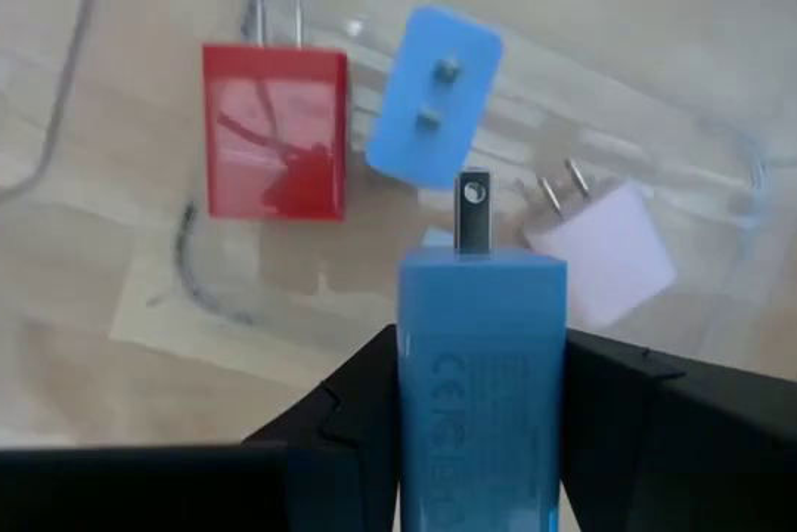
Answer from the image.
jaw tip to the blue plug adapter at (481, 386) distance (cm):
2.8
